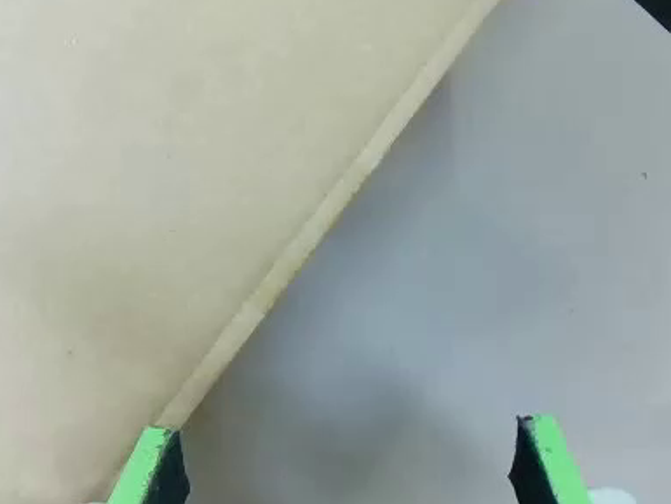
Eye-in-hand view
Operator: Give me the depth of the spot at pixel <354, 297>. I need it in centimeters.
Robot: 27 cm.
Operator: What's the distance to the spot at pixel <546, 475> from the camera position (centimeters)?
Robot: 11 cm.
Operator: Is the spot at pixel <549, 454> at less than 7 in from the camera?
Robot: Yes.
